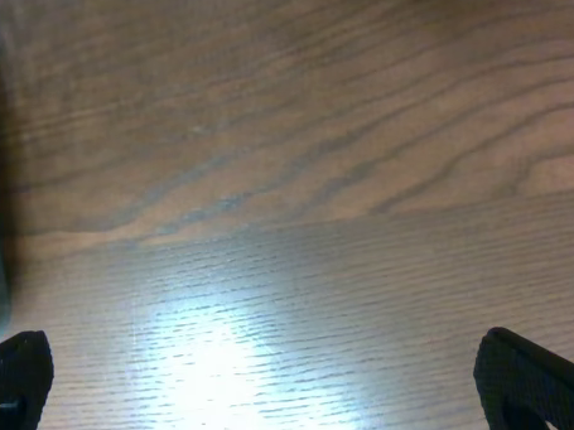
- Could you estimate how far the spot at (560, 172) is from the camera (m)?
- approx. 0.225 meters
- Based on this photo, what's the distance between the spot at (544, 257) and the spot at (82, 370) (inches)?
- approx. 11.6 inches
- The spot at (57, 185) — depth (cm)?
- approx. 25.2 centimeters
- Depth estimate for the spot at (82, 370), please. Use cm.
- approx. 26.9 centimeters
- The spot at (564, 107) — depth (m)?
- approx. 0.221 meters
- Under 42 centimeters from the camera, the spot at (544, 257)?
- yes
